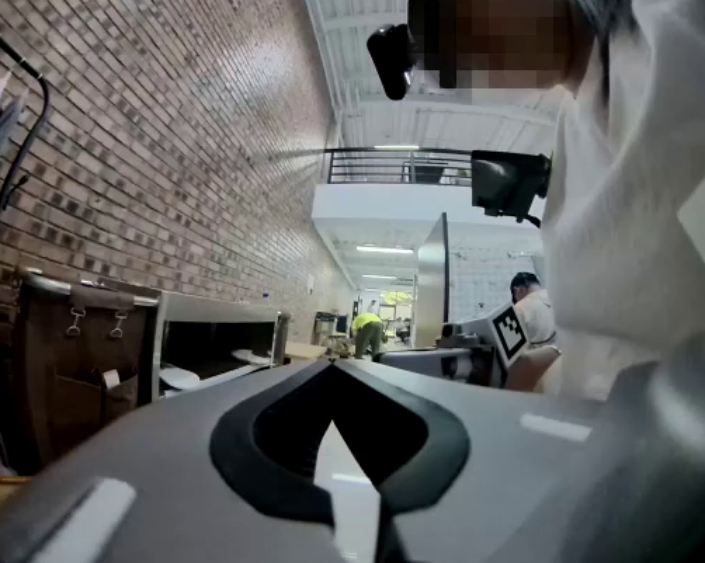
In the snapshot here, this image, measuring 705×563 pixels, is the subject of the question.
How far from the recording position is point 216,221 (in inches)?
47.14

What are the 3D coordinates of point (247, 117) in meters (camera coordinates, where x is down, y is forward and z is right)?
(-1.316, 1.268, -0.816)

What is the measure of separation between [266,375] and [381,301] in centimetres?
496.0

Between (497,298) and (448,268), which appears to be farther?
(497,298)

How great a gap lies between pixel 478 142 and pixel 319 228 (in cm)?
457.7

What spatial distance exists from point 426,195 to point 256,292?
2.648 m

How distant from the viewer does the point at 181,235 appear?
0.930m

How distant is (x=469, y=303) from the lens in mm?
1986

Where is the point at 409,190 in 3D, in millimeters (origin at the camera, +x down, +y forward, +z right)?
(-1347, 2976, 877)

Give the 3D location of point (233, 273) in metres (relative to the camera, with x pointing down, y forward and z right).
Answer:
(-0.050, 1.463, -0.901)

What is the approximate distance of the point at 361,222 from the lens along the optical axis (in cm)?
315.3

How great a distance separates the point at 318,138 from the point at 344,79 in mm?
1831

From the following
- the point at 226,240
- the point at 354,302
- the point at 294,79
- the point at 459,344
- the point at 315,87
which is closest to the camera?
the point at 459,344

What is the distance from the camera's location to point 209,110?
2.921 feet

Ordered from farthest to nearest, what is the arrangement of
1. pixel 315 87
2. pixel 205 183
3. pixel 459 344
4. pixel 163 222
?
pixel 315 87, pixel 205 183, pixel 163 222, pixel 459 344

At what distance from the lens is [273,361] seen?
1.118 m

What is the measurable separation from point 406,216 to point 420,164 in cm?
116.4

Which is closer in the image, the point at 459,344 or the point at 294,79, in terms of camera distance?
the point at 459,344

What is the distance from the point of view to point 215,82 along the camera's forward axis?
84.4 centimetres

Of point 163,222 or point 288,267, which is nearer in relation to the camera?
point 163,222

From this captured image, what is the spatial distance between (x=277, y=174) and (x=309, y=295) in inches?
80.29

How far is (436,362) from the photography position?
217 millimetres

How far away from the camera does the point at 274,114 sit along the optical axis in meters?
1.634
